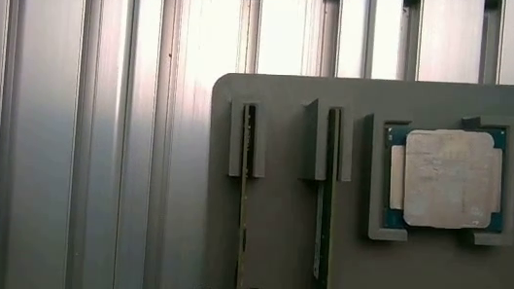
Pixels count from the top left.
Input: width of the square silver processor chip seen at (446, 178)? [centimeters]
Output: Approximately 4.3 cm.
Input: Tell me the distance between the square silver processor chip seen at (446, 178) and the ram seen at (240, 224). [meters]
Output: roughly 0.094 m
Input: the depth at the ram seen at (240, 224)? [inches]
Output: 6.4 in from the camera.
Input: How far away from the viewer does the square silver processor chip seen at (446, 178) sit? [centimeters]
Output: Around 16.7 cm.
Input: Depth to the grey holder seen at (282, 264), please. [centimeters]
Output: Roughly 18.3 cm from the viewpoint.
